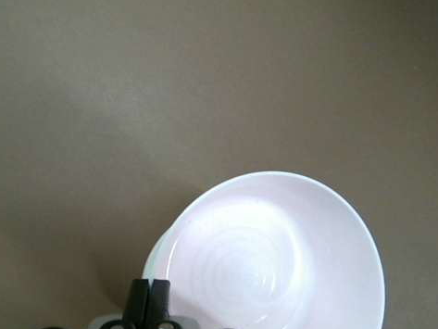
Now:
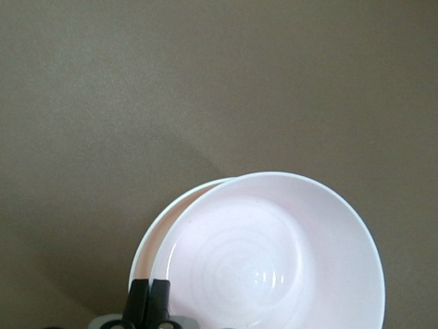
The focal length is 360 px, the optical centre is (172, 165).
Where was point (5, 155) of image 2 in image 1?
[48, 191]
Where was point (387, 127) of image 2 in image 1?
[341, 158]
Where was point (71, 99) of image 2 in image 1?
[95, 147]
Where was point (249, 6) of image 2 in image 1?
[230, 68]
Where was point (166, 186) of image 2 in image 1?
[168, 211]
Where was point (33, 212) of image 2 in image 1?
[70, 233]
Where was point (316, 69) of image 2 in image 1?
[284, 115]
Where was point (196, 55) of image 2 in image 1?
[189, 109]
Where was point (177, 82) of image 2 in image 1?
[175, 131]
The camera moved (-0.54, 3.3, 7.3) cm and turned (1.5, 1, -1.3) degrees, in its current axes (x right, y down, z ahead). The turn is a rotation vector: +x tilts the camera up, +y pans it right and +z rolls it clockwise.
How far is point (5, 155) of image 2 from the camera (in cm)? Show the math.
Same point in image 1: (48, 191)
Lens distortion: small
With the camera's turn undone = (48, 191) rotated by (-1.5, -1, 1.3) degrees = (40, 198)
Parallax in y = 198 - 155 = 43 px
Pixels from centre = 198 - 165 = 33 px
Depth = (focal length × move down - pixels from centre × move ahead) / parallax = (360 × 3.3 - 33 × 7.3) / 43 = (1188 - 240.9) / 43 = 947.1 / 43 = 22.0 cm
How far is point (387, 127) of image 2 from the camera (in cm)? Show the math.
Same point in image 1: (341, 158)
Lens distortion: small
With the camera's turn undone = (341, 158) rotated by (-1.5, -1, 1.3) degrees = (333, 171)
Parallax in x = 333 - 387 = -54 px
Pixels from centre = 333 - 172 = 161 px
Depth = (focal length × move right - pixels from centre × move ahead) / parallax = (360 × (-0.54) - 161 × 7.3) / (-54) = (-194.4 - 1175.3) / (-54) = -1369.7 / (-54) = 25.4 cm
